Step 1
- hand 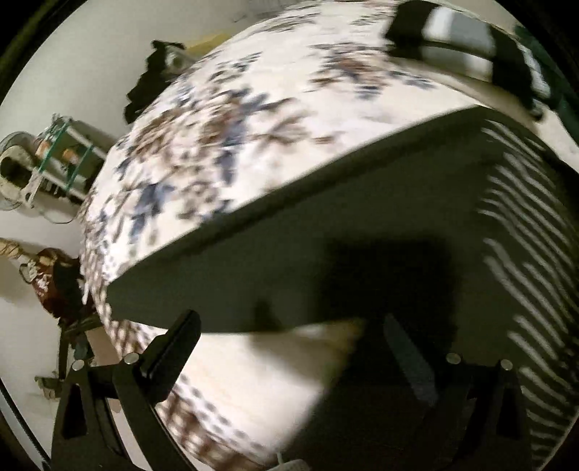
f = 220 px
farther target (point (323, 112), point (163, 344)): Point (323, 112)
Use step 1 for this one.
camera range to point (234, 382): 0.161 m
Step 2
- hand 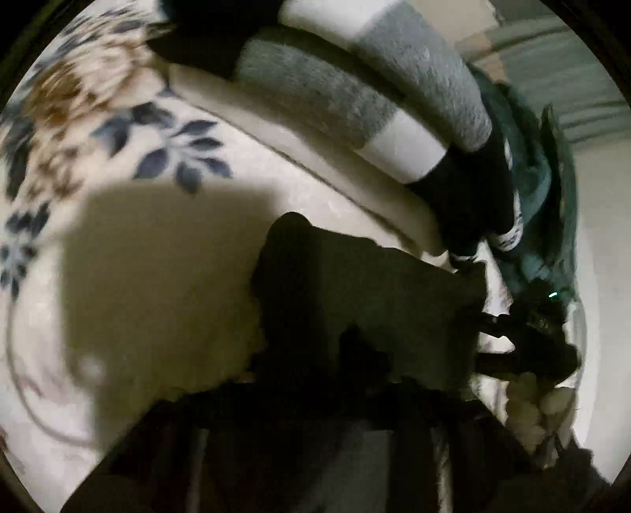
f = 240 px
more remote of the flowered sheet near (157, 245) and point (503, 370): Point (503, 370)
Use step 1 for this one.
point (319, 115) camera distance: 0.254 m
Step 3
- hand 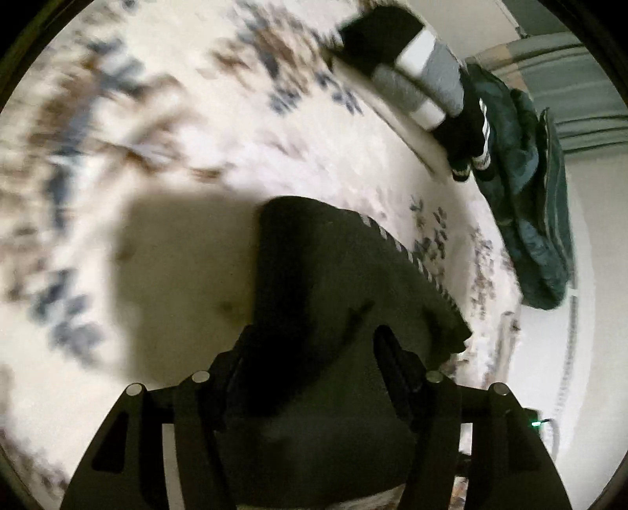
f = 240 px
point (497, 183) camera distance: 0.468 m
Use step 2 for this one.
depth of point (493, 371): 0.208 m
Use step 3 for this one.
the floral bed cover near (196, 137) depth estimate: 0.155 m
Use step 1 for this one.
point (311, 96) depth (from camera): 0.267 m
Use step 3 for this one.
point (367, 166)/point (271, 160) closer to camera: Point (271, 160)
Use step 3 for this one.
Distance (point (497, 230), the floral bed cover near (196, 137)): 0.766 m
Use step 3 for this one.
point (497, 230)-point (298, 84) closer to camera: Point (298, 84)
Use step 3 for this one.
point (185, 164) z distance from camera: 0.151 m
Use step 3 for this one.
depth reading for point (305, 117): 0.220 m
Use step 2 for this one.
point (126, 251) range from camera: 0.088 m
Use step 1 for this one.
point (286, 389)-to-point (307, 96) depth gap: 0.120 m
